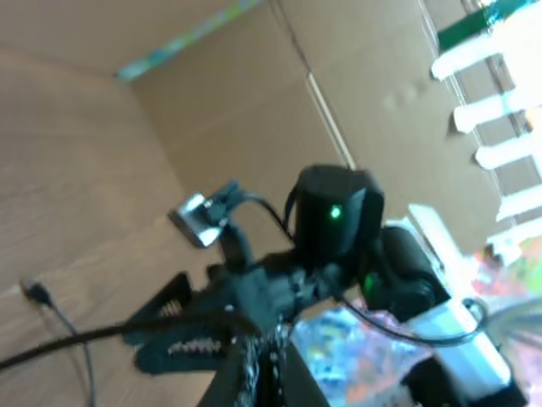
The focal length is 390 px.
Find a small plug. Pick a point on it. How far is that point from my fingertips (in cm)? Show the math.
Where the fingertips would meet: at (265, 354), depth ≈ 9.5 cm
Small plug: at (35, 292), depth ≈ 48.8 cm
Ahead = object depth - fingertip depth = 48.8 - 9.5 = 39.3 cm
Right of the fingertips ≈ -29.5 cm
Down from the fingertips ≈ 6.2 cm
Straight-line distance = √(ahead² + right² + down²) = √(39.3² + (-29.5)² + 6.2²) = 49.5 cm
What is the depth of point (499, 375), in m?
0.408
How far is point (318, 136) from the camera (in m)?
0.998
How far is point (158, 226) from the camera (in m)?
0.856
